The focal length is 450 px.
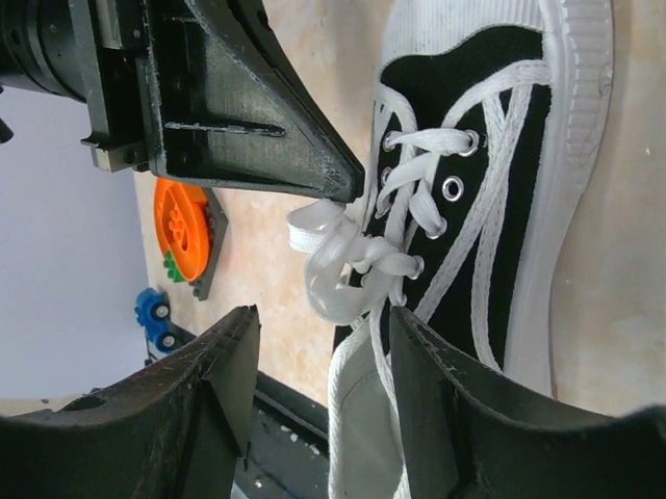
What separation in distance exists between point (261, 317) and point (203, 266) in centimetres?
9.4

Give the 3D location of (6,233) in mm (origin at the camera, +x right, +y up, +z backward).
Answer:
(-485, 24, -663)

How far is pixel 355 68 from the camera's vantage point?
26.2 centimetres

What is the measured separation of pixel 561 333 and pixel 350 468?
10.4 centimetres

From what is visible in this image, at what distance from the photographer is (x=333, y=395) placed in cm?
18.9

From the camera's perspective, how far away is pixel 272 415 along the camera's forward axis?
0.425 metres

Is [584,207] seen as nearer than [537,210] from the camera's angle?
No

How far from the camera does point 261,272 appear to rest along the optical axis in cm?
39.6

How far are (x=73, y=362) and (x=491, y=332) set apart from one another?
0.760 m

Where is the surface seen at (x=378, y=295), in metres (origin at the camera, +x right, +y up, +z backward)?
(0.016, -0.016, -0.160)

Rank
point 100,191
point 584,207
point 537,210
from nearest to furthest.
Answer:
point 537,210 → point 584,207 → point 100,191

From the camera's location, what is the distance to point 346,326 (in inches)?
7.28

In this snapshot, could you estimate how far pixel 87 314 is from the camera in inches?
28.85

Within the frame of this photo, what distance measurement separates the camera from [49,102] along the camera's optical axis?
27.09 inches

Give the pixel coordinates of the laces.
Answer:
(350, 265)

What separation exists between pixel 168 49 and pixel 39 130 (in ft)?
2.131

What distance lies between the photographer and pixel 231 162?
0.191 metres

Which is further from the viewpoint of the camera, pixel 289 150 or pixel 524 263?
pixel 289 150
